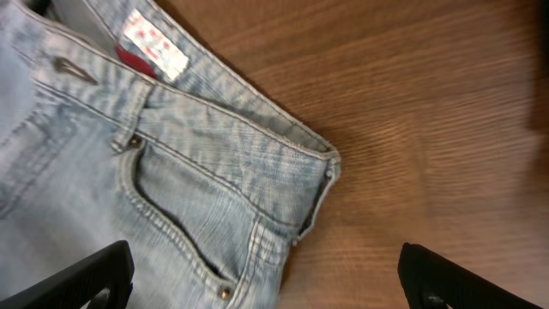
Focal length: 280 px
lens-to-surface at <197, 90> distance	18 centimeters
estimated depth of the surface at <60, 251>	22 centimeters
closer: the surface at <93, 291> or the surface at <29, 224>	The surface at <93, 291>
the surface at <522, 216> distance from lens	13 centimeters
